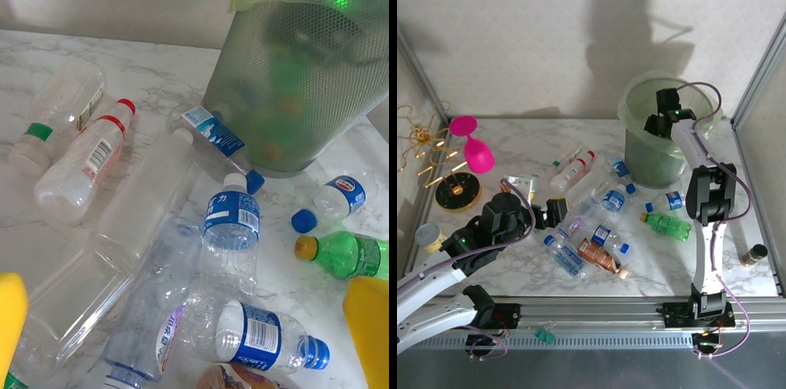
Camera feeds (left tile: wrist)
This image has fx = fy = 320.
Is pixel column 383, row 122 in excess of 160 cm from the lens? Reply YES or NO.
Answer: NO
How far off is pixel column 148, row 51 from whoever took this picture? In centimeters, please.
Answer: 57.6
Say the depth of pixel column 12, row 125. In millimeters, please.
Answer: 389
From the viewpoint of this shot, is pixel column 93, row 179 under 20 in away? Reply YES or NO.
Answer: YES
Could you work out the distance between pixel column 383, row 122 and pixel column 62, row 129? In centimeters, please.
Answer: 72.6
